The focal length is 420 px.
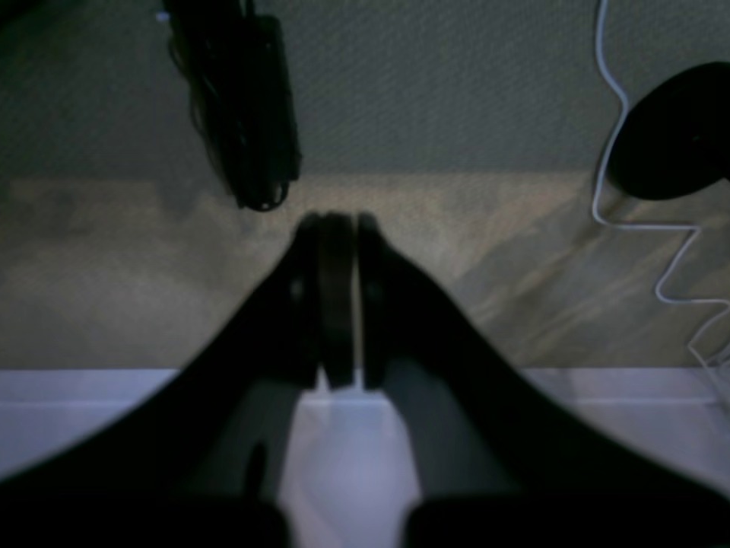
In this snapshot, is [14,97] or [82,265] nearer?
[14,97]

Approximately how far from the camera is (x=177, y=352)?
103.5 centimetres

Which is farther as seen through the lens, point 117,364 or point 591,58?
point 117,364

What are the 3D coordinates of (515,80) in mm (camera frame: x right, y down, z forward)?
(215, -277, 602)

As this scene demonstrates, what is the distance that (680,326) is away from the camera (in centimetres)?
105.8

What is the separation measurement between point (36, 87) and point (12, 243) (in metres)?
0.356

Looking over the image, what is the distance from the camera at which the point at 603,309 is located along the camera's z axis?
0.995m

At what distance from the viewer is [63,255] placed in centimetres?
79.9

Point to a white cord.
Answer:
(677, 258)

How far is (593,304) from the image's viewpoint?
984 mm

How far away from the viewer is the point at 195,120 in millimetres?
619

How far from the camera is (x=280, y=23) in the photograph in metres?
0.531

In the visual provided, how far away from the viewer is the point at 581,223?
0.805 metres

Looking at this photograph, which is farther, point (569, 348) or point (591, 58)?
point (569, 348)

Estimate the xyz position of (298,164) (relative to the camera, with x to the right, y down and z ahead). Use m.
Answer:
(-0.105, -0.172, 0.655)

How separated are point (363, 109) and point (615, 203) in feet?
1.629

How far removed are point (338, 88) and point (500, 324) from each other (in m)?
0.683

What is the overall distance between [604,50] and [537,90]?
9.3cm
